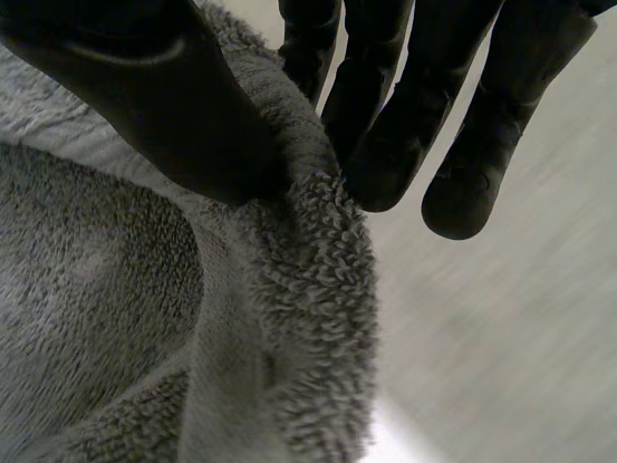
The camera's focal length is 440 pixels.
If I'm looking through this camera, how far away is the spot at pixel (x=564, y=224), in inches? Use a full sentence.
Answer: The z-distance from the camera to the spot at pixel (x=564, y=224) is 19.9in.
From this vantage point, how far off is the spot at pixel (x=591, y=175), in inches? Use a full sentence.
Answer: The camera sees the spot at pixel (x=591, y=175) at a depth of 19.4in.
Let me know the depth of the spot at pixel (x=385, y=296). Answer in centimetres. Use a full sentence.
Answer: The range from the camera to the spot at pixel (x=385, y=296) is 59.4cm.
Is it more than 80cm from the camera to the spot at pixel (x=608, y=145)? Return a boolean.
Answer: False
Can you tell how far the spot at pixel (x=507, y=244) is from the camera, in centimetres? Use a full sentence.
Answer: Seen from the camera, the spot at pixel (x=507, y=244) lies at a depth of 53.1cm.
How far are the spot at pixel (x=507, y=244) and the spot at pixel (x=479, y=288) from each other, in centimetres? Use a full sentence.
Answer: The spot at pixel (x=507, y=244) and the spot at pixel (x=479, y=288) sit about 6.4cm from each other.
